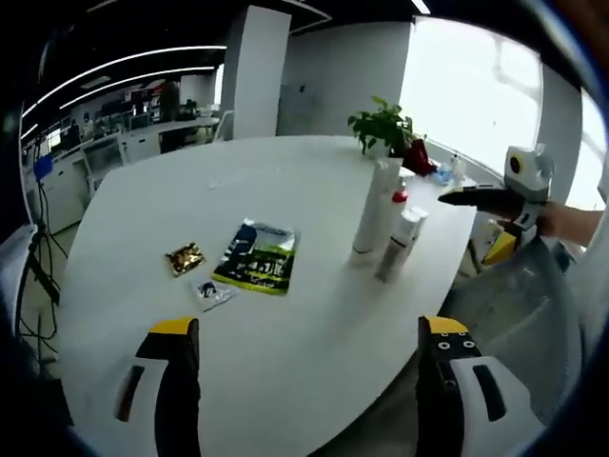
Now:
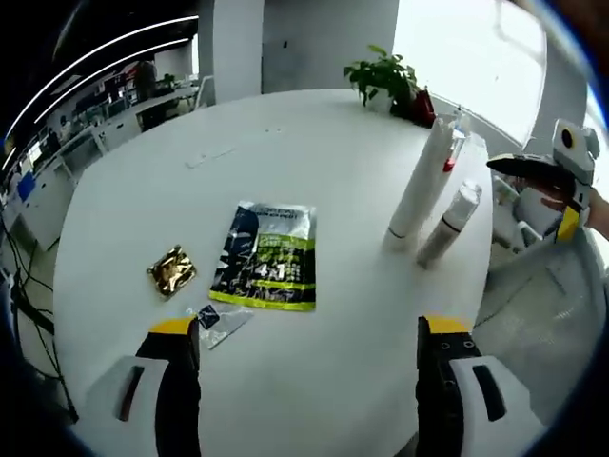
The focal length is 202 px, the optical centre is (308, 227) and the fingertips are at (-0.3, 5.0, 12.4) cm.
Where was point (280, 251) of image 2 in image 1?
[269, 255]
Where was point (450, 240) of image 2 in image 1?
[399, 254]
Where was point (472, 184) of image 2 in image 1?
[420, 210]
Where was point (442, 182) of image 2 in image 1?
[392, 209]
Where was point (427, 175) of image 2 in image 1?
[377, 204]
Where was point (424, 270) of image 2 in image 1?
[382, 282]
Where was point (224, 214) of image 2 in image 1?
[230, 226]
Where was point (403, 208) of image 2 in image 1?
[363, 230]
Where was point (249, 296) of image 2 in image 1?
[241, 280]
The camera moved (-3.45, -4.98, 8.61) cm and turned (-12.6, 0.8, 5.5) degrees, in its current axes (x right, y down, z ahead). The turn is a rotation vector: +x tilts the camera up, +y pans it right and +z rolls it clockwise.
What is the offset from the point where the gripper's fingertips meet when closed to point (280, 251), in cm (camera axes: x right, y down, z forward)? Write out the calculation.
Match in image 1: (269, 255)
Lens distortion: small
Corrected for the turn = (269, 255) rotated by (12.6, -0.8, -5.5) degrees = (267, 214)
Disparity in y = 214 - 251 = -37 px
Pixels from centre = 214 - 227 = -13 px
Depth = (focal length × move down - pixels from centre × move ahead) / disparity = (202 × (-4.98) - (-13) × 8.61) / (-37) = (-1005.96 - (-111.93)) / (-37) = -894.03 / (-37) = 24.2 cm
Right of the camera = (x - centre x) × depth / focal length = (280 - 308) × 24.2 / 202 = -3.4 cm
Down from the camera = (y - centre y) × depth / focal length = (251 - 227) × 24.2 / 202 = 2.9 cm
Offset = (right, down, depth) - fingertips = (-3.4, 2.9, 24.2) - (-0.3, 5.0, 12.4) = (-3.1, -2.1, 11.8) cm
Between the fingers? no
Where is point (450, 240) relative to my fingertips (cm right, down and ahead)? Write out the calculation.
Match in image 1: (399, 254)
Lens distortion: too large to triangulate
Depth by eye ≈ 19.0 cm
Right of the camera ≈ 16.3 cm
Down from the camera ≈ 1.4 cm
Offset = (right, down, depth) - fingertips = (16.3, 1.4, 19.0) - (-0.3, 5.0, 12.4) = (16.6, -3.6, 6.6) cm
Between the fingers? no
